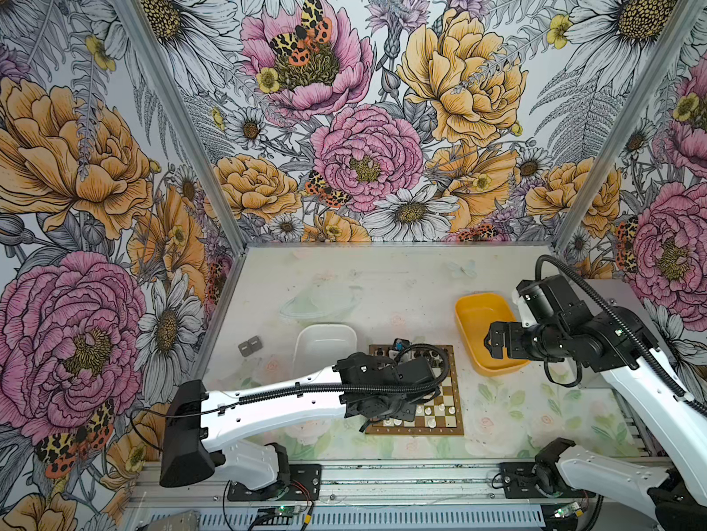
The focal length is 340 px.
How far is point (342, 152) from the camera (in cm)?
101.7
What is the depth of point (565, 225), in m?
1.211
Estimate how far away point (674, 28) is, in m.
0.758
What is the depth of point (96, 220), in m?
0.657
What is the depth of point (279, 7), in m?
0.753
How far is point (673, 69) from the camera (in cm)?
80.0
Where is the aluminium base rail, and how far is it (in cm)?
(345, 483), 76.6 cm
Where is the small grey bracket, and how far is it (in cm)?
(254, 344), 96.0 cm
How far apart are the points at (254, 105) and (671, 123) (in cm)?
105.0
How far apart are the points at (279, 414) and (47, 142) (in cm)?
60.3
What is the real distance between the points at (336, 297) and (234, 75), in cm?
66.9
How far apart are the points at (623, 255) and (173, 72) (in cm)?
130.2
